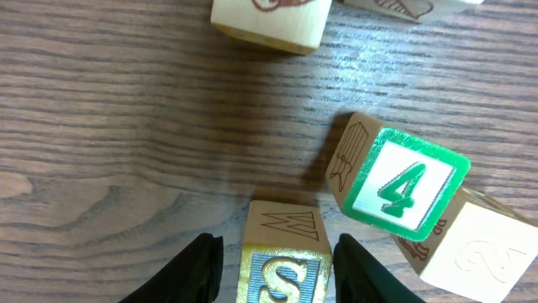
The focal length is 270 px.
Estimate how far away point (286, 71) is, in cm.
10.3
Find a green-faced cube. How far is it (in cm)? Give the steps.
Pixel: (395, 176)
Edge pixels: (375, 224), (412, 135)
Span in pixels = sqrt((412 - 375)^2 + (224 - 135)^2) = 96 px
Physical span: about 2.9 cm
Distance from the camera = focal length * physical span / span in pixels = 270 * 2.9 / 96 = 8.2 cm
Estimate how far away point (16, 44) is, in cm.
10.5
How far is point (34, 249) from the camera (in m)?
0.129
